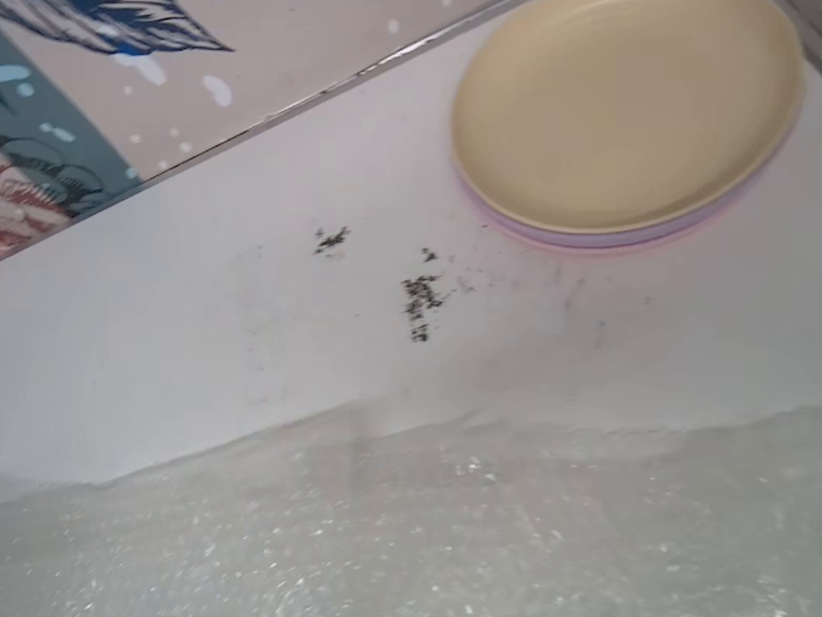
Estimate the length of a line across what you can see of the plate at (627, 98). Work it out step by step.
Physical size ≈ 19.6 cm
Edge pixels: (454, 103), (799, 103)
Apparent size = 799 - 454 = 345 px
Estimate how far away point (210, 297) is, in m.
0.416
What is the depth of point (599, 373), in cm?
30.5
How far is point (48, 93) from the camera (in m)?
0.449
